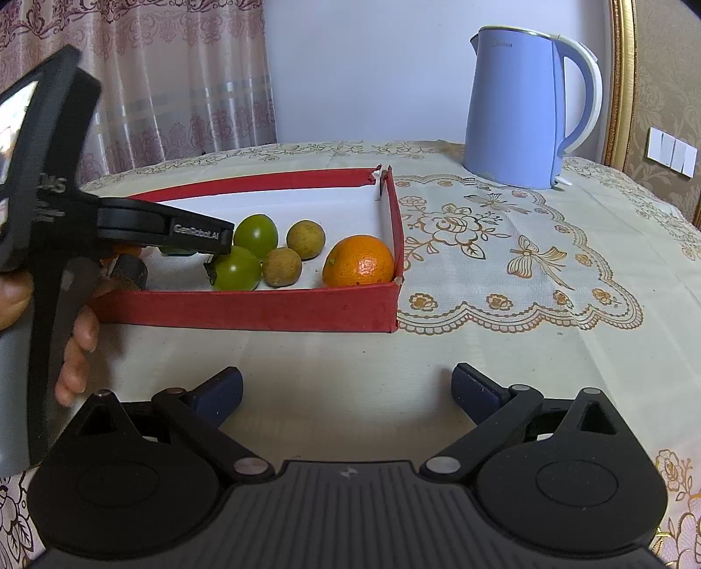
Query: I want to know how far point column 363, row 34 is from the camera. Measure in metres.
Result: 0.86
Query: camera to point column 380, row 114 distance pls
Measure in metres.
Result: 1.02
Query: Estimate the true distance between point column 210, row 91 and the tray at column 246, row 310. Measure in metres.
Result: 1.19
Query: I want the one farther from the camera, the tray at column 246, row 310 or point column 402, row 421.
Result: tray at column 246, row 310
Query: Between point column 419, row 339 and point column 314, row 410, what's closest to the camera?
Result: point column 314, row 410
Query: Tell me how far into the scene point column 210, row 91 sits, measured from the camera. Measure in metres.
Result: 0.98
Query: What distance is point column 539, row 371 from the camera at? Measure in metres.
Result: 0.15
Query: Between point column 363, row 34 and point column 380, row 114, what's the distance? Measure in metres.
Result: 0.30
